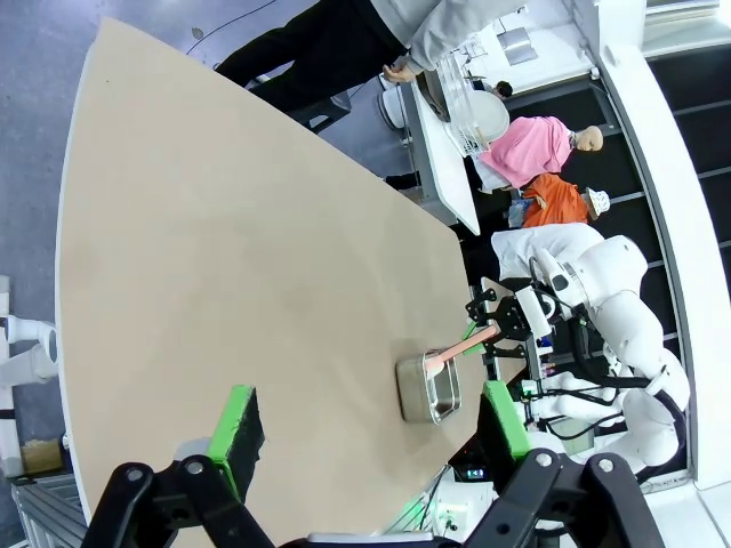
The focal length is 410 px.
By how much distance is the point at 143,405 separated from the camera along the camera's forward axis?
0.28 meters

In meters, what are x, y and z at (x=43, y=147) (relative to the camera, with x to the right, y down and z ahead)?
(-0.876, -0.362, 0.850)

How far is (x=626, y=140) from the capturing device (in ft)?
12.44

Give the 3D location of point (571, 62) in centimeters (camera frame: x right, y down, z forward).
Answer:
(236.3, -248.8, 386.0)

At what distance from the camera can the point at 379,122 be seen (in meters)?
3.41

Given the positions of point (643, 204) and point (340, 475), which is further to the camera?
point (643, 204)

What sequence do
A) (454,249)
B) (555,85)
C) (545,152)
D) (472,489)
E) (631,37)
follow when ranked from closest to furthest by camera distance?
1. (472,489)
2. (454,249)
3. (545,152)
4. (631,37)
5. (555,85)

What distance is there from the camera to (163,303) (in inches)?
12.51

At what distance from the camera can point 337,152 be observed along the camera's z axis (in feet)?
2.19

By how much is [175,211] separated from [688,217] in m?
4.59

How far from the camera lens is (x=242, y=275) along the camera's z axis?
413 millimetres

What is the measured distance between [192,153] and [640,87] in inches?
194.68

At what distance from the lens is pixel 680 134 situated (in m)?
3.33

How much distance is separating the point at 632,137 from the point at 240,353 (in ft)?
15.62

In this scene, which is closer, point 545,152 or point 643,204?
point 545,152

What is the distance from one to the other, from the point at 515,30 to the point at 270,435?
5013mm

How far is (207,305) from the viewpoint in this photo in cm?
36.1

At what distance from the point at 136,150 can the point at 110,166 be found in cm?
3.5

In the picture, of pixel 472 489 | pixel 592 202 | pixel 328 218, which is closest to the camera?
pixel 328 218

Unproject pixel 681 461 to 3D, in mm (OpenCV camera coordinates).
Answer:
(3545, 2031, 3336)

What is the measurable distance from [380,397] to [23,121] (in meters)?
1.14

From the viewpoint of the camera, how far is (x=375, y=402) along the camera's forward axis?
59.5 cm
